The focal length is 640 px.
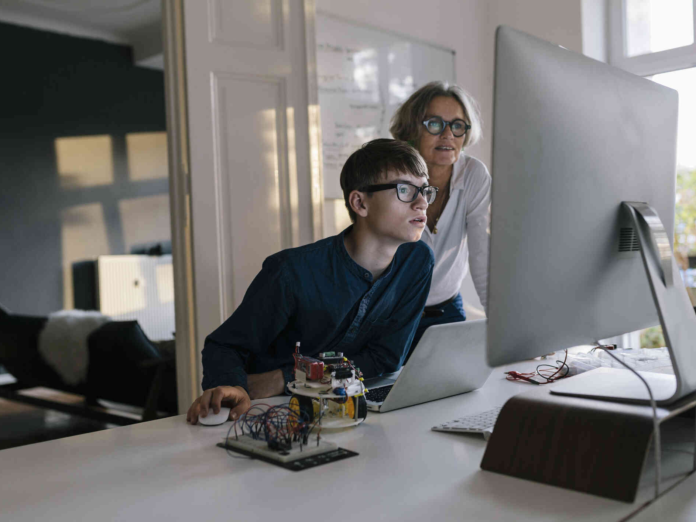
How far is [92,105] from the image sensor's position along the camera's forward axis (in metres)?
6.20

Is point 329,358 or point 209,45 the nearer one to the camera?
point 329,358

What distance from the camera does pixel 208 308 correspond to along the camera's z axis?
8.18ft

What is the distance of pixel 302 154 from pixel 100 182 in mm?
4187

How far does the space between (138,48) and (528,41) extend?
6.32 metres

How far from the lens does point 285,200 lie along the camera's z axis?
2.70m

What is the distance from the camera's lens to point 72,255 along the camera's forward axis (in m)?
6.12

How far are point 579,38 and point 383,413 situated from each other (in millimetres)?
2993

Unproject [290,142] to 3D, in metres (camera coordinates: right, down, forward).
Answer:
(-0.24, -0.50, 2.70)

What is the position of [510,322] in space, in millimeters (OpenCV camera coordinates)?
(193, 73, 758)

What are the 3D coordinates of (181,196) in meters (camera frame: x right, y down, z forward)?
(-0.64, -0.25, 2.50)

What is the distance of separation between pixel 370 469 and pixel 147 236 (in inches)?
244

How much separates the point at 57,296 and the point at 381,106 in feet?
13.5

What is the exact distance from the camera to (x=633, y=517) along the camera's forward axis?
2.24 ft

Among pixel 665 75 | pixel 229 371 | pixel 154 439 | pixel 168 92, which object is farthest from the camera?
pixel 665 75

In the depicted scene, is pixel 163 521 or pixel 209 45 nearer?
pixel 163 521

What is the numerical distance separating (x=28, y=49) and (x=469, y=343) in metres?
5.93

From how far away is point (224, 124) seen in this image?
253cm

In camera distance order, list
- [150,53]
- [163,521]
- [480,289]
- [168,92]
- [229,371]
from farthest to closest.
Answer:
[150,53] → [168,92] → [480,289] → [229,371] → [163,521]

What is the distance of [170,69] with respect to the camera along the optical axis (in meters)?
2.47

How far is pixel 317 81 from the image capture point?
2916mm

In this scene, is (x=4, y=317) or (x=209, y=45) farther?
(x=4, y=317)

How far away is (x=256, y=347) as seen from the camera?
4.46 feet
